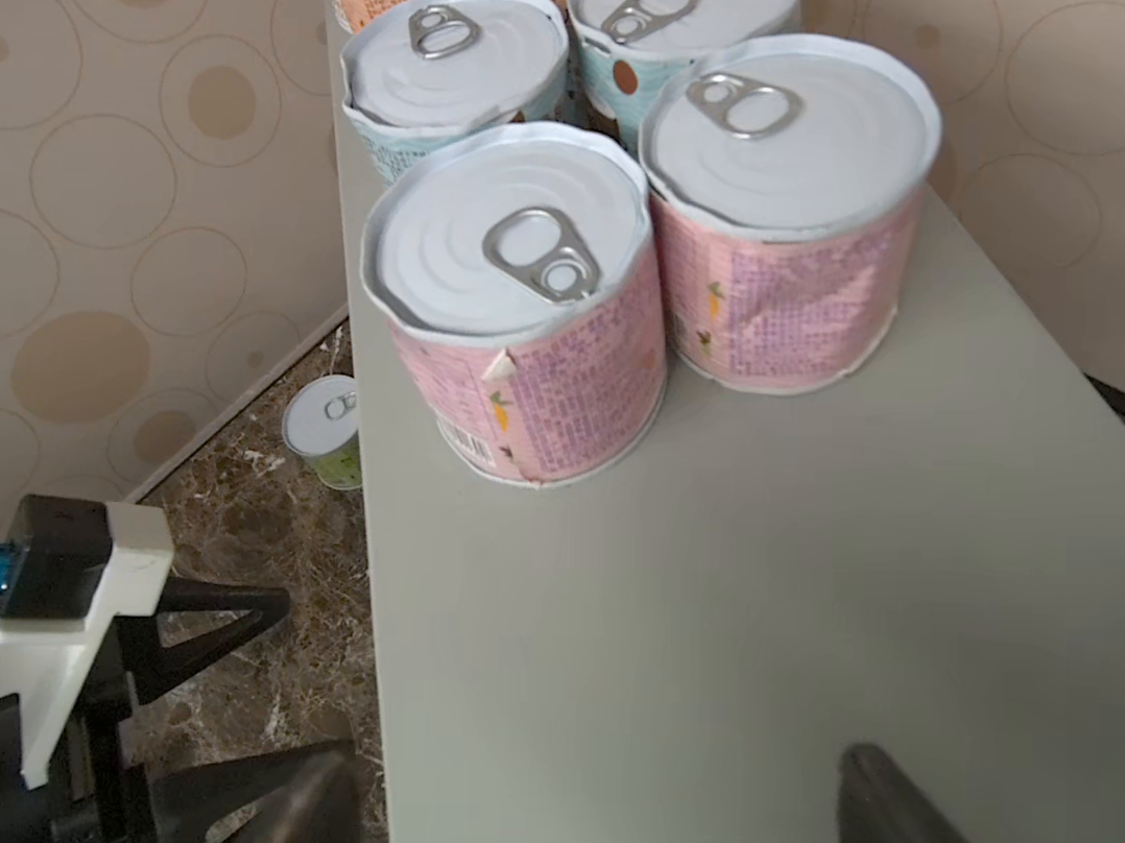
> What's the camera's distance to the green can @ column 322, row 422?
(a) 0.597 m
(b) 2.129 m
(c) 1.394 m
(d) 0.913 m
a
> Width across the pink can @ column 789, row 139, please.
(a) 0.068 m
(b) 0.120 m
(c) 0.211 m
(d) 0.038 m
a
> How much is the distance from the pink can @ column 789, row 139 to the green can @ column 322, row 422?
(a) 1.111 m
(b) 0.236 m
(c) 0.109 m
(d) 0.512 m
d
